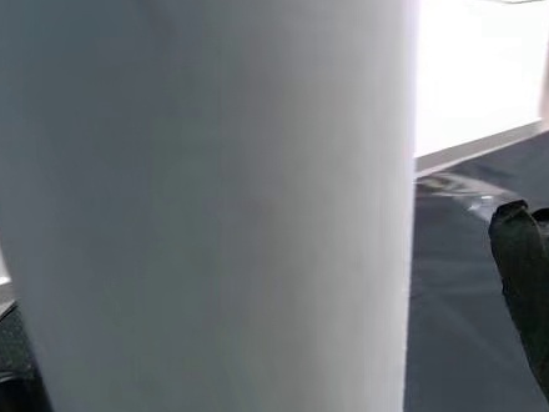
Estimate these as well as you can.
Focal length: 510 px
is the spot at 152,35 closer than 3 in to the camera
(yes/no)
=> Yes
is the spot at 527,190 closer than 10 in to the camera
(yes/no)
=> No
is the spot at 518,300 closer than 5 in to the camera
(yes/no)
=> Yes
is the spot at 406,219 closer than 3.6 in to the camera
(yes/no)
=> Yes
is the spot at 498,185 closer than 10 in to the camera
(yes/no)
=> No
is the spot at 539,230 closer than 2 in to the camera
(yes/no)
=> No
